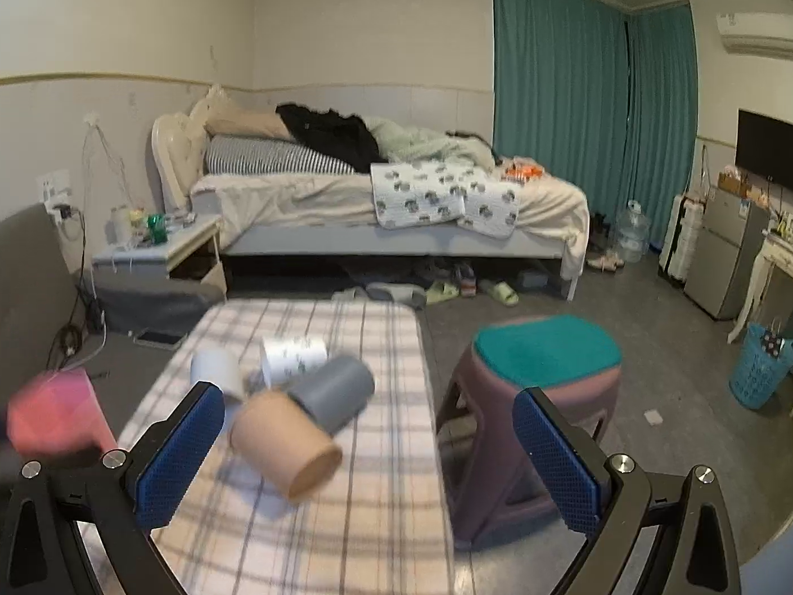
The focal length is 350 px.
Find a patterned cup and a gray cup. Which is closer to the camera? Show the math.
Patterned cup: pixel (294, 352), depth ≈ 43.3 cm
Gray cup: pixel (334, 392), depth ≈ 36.8 cm
Depths: 36.8 < 43.3
Answer: gray cup
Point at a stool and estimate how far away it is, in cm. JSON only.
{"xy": [494, 424], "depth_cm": 53.0}
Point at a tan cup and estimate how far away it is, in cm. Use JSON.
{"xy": [286, 448], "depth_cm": 27.8}
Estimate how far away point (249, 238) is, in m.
1.543
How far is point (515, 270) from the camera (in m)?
1.882
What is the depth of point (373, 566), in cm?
23.1
